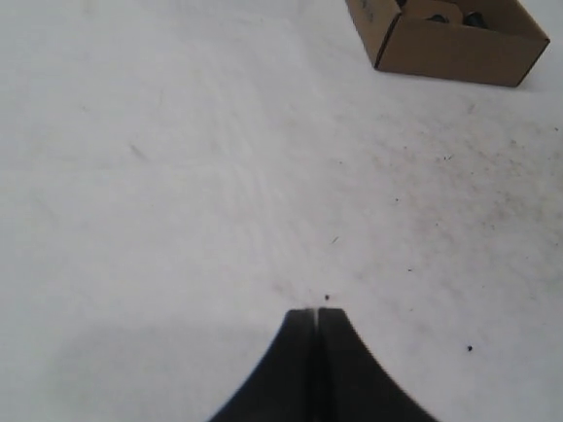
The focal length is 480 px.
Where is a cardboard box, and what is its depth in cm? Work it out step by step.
Location: (457, 48)
Endpoints: (363, 43), (548, 43)
Apparent size = 548 − 363 = 185 px
Real size ≈ 16.0 cm
Depth = focal length × real size / apparent size = 480 × 16.0 / 185 = 41.5 cm
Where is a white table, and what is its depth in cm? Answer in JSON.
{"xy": [174, 174], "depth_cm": 27.7}
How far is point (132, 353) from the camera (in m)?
0.207
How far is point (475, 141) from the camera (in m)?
0.376
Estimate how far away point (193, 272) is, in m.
0.239
